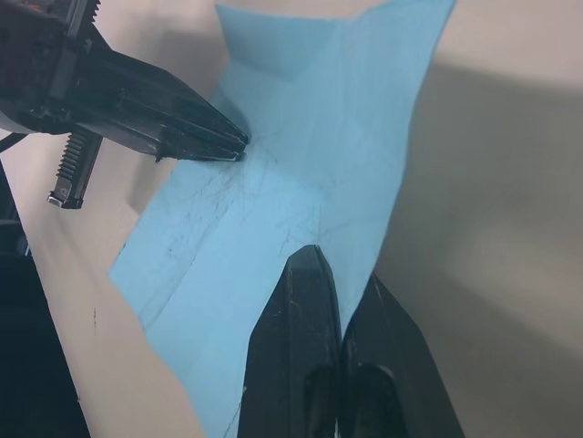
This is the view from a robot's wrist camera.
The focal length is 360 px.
Q1. Do you think pixel (483, 176) or pixel (209, 240) is closer to the camera?
A1. Pixel (483, 176).

Q2. Does the gap between the lens and pixel (278, 74) exceed 3 in? (yes/no)
A2. Yes.

Q3. What is the distance between the camera and pixel (98, 310)?
A3. 7.6 in.

Q4. the depth at pixel (483, 302)?
A4. 3.4 in.

Q5. What distance separates pixel (532, 27) from the camera?
A5. 3.5 in.

